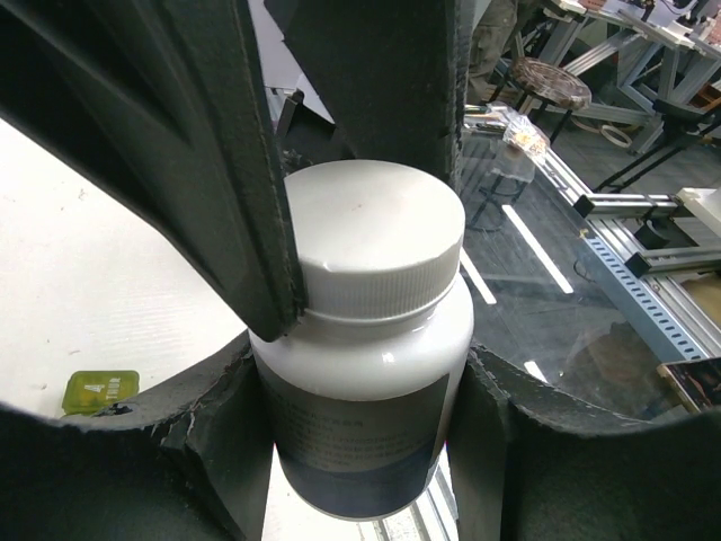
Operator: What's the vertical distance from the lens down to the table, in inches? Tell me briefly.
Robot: It's 12.6 inches up.
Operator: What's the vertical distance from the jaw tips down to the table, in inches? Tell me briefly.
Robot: The drop is 8.0 inches.
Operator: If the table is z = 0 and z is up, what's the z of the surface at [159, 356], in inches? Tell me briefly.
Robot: Its height is 0.0 inches.
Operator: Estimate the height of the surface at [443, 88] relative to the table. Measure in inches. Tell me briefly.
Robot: Its height is 11.3 inches.
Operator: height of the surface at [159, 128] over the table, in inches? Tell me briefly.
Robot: Its height is 11.2 inches.
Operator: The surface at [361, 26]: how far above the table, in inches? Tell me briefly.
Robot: Its height is 11.4 inches.
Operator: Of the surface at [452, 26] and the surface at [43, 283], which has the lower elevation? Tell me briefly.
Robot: The surface at [43, 283] is lower.
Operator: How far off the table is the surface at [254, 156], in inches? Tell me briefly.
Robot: Its height is 11.2 inches.
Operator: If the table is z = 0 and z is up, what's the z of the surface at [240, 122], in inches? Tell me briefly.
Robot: Its height is 11.4 inches.
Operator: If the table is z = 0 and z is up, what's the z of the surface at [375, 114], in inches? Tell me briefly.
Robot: It's 10.8 inches up.
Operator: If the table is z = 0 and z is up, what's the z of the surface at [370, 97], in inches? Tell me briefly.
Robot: Its height is 10.9 inches.
